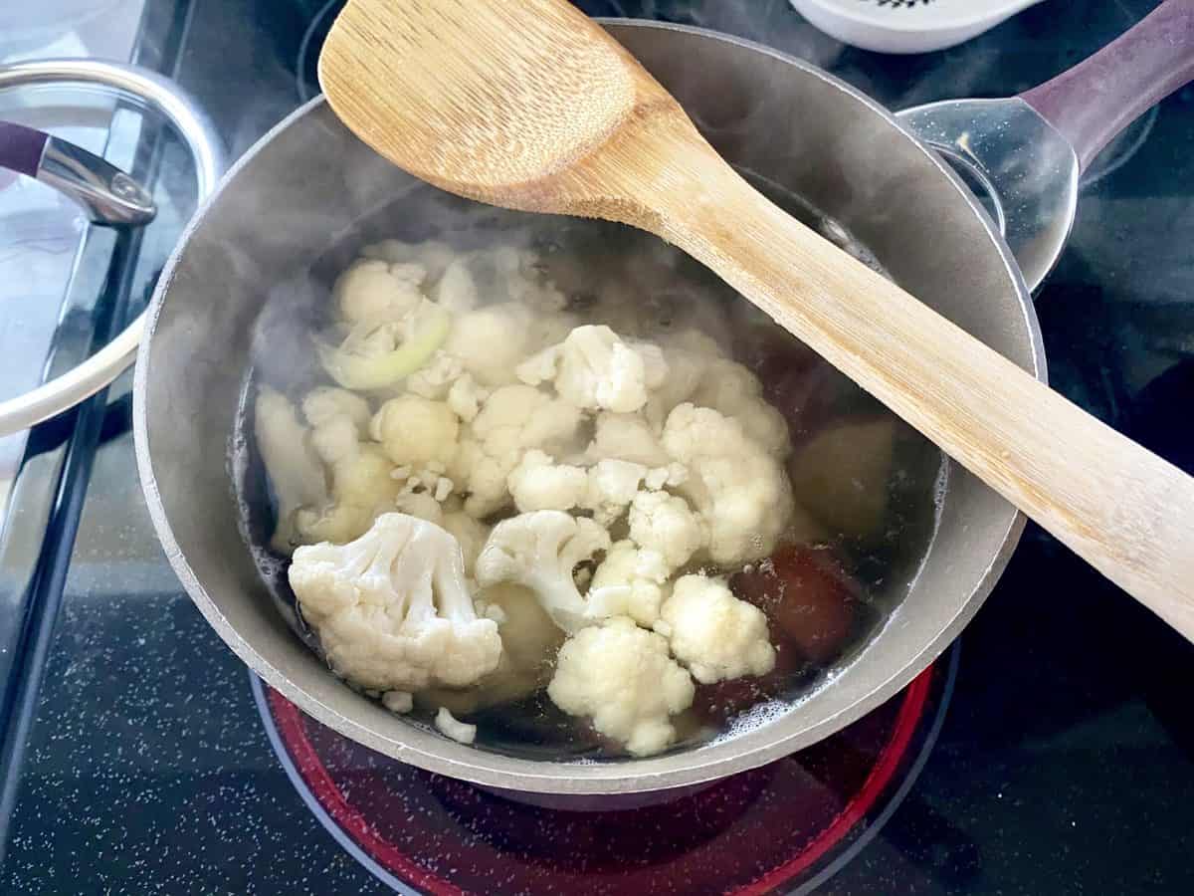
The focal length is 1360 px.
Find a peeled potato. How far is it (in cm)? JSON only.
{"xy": [515, 655], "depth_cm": 34.0}
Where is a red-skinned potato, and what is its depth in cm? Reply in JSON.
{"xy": [804, 599], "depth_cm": 35.3}
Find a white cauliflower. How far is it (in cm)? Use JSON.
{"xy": [394, 607], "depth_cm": 32.2}
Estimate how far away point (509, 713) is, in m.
0.337
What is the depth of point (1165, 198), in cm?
41.2
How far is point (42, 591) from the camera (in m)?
0.358
